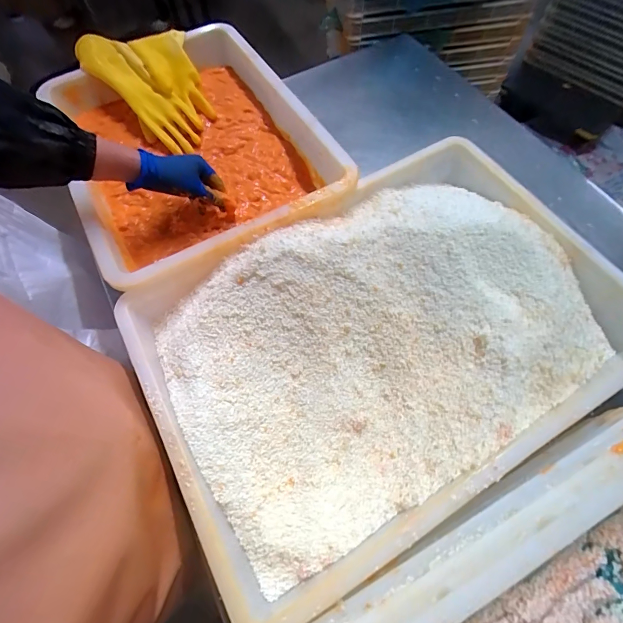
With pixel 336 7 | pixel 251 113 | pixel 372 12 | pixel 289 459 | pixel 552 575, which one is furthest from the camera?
pixel 336 7

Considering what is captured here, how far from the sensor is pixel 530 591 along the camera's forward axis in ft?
0.86

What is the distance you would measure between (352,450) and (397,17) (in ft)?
4.24

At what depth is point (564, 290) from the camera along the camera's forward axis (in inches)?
17.63

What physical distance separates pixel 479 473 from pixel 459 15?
4.073ft

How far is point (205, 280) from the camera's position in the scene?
1.641 ft

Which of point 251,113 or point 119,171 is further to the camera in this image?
point 251,113

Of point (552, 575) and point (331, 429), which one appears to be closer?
point (552, 575)

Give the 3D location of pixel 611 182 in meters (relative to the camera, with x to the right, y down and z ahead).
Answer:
(1.543, -0.662, 1.825)

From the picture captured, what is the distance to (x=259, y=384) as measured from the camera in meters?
0.46

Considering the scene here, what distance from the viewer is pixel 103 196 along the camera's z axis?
1.937 ft

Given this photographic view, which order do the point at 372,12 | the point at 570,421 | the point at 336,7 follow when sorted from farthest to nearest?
the point at 336,7
the point at 372,12
the point at 570,421

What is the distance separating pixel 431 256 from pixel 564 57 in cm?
191.7

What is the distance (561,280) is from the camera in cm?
45.3

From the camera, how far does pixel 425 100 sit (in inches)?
34.38

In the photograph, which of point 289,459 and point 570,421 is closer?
point 570,421

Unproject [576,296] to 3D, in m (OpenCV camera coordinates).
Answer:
(0.354, -0.020, 0.475)

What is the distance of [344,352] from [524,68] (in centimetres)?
204.8

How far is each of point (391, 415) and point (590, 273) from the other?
331 millimetres

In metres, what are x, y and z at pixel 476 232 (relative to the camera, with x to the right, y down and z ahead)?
(0.218, -0.104, 0.470)

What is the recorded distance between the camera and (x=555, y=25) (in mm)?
1458

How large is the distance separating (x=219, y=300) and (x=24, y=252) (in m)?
0.46

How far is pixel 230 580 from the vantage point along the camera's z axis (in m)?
0.34
